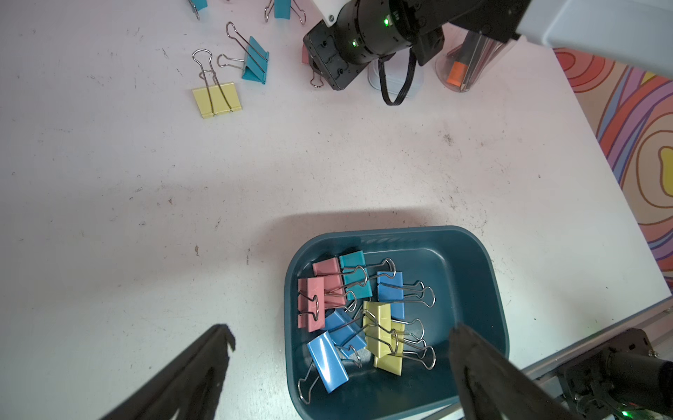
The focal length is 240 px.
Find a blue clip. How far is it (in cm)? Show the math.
Pixel: (389, 295)
Opposite edges: (378, 297), (403, 295)
Size in pixels = √((403 − 378)² + (297 − 295)²) = 25 px
Physical size ≈ 3.1 cm
Distance from the camera = focal length × physical size / size in pixels = 240 × 3.1 / 25 = 29.8 cm
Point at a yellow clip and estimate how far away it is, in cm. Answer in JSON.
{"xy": [379, 338], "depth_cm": 25.9}
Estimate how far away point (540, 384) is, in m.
0.324
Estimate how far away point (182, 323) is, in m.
0.246
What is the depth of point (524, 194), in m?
0.410
